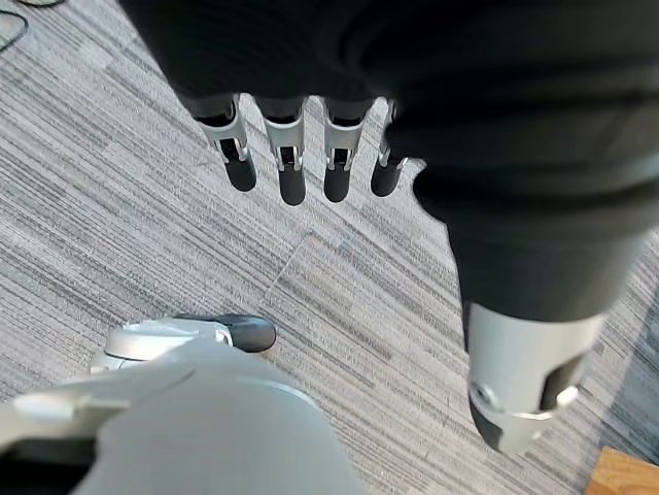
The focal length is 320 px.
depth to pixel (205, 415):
0.105 metres
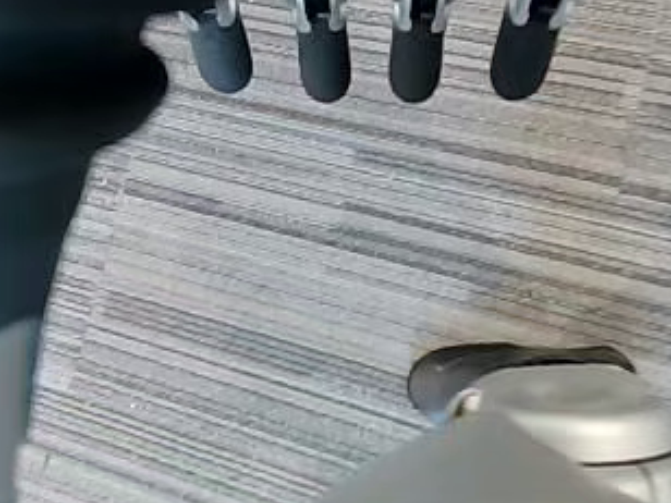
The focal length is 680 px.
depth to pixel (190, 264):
0.618 metres
